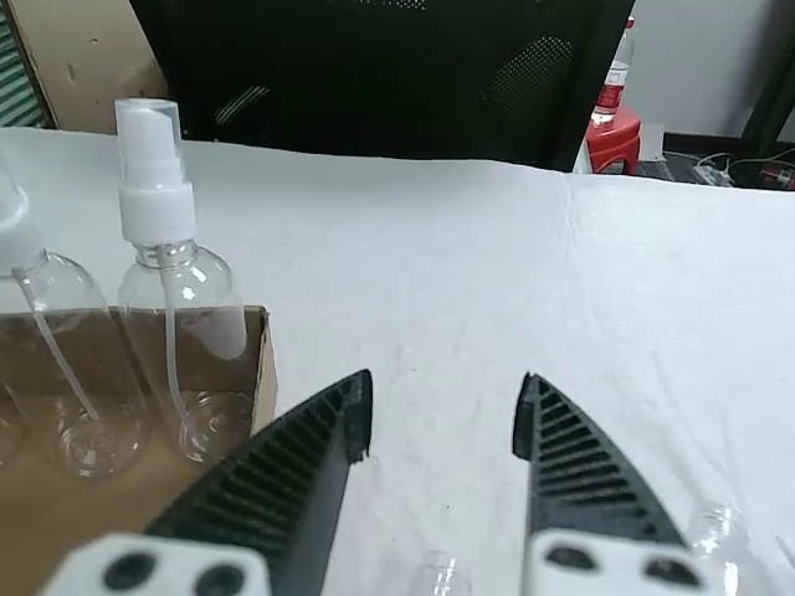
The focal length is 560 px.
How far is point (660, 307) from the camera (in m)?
0.329
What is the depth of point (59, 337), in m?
0.199
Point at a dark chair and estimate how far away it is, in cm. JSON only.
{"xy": [399, 62], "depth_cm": 51.7}
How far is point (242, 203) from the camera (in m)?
0.401
